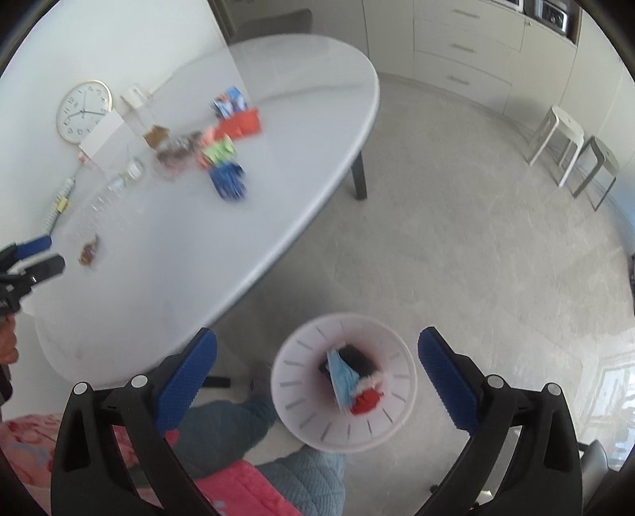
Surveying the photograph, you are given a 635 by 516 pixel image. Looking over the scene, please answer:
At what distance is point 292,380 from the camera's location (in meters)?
0.45

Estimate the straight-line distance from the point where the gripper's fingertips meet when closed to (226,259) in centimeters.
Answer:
15.1

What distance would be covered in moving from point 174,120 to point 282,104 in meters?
0.29

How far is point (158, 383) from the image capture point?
0.06m

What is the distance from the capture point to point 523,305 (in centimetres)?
78.6

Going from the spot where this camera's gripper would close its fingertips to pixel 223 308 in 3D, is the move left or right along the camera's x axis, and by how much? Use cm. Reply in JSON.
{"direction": "left", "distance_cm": 9.2}

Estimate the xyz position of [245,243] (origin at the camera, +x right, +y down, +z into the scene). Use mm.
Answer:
(-73, -18, 244)

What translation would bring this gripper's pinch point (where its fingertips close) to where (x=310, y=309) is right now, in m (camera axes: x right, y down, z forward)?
(-0.027, 0.155, 0.831)

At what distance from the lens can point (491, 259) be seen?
894 mm

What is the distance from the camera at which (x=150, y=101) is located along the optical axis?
0.59 meters

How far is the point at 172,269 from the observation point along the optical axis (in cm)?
25.1

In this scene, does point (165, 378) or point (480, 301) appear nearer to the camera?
point (165, 378)

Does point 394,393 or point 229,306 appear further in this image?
point 394,393

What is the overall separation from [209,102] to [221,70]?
0.24 metres

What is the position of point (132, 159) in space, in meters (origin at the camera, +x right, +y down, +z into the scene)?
(-0.421, -0.233, 0.405)

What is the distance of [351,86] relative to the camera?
0.34 m

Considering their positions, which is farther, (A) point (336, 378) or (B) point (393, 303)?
(B) point (393, 303)

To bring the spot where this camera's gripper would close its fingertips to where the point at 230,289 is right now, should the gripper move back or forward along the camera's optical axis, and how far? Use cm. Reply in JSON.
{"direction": "forward", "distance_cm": 9.7}

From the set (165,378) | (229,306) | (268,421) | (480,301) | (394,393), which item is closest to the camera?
(165,378)

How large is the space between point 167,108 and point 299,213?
58.9cm

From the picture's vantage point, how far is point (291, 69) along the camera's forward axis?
0.41 m

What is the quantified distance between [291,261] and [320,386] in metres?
0.60

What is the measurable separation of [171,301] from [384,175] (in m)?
1.15

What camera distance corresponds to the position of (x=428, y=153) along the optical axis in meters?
1.18

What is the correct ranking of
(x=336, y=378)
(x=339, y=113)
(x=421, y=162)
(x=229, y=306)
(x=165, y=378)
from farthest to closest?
(x=421, y=162) → (x=336, y=378) → (x=339, y=113) → (x=229, y=306) → (x=165, y=378)

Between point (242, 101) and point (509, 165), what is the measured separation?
1.52 meters

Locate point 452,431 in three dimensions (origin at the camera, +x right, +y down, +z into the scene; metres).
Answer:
(0.526, 0.657, 0.668)
